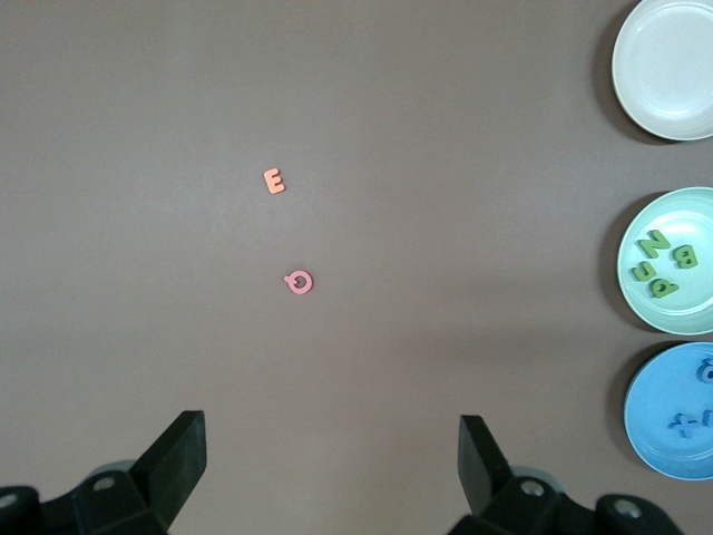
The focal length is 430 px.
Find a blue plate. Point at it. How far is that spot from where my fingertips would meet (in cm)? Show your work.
Where the fingertips would meet: pixel (332, 435), depth ~ 16.4 cm
Blue plate: pixel (670, 398), depth ~ 60.4 cm
Forward = object depth - fingertip depth = 60.4 - 16.4 = 44.0 cm
Right of the fingertips ~ 44.8 cm
Down from the fingertips ~ 11.6 cm
Distance = sqrt(forward**2 + right**2 + down**2) = sqrt(44.0**2 + 44.8**2 + 11.6**2) = 63.9 cm
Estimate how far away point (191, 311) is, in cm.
61.8
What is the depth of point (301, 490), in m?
0.640
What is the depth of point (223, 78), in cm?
58.7
